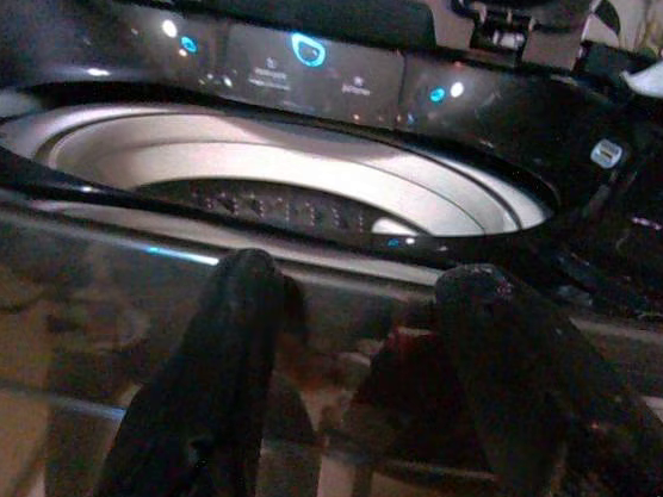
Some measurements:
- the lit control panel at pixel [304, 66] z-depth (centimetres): 48
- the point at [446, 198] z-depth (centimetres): 52
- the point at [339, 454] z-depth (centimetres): 13
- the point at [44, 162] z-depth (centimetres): 38
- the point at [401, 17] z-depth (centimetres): 44
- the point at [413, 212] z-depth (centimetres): 58
